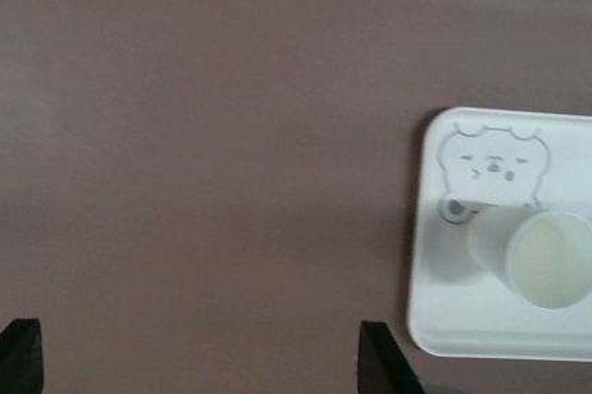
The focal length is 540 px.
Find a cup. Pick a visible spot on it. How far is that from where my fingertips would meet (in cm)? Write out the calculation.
Where the fingertips would meet: at (199, 349), depth ≈ 16.4 cm
Cup: at (555, 275), depth ≈ 40.9 cm
Forward = object depth − fingertip depth = 40.9 − 16.4 = 24.5 cm
Right of the fingertips ≈ 25.7 cm
Down from the fingertips ≈ 3.7 cm
Straight-line distance = √(forward² + right² + down²) = √(24.5² + 25.7² + 3.7²) = 35.7 cm
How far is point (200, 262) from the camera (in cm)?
46.9
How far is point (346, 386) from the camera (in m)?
0.483
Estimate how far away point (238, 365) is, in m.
0.476
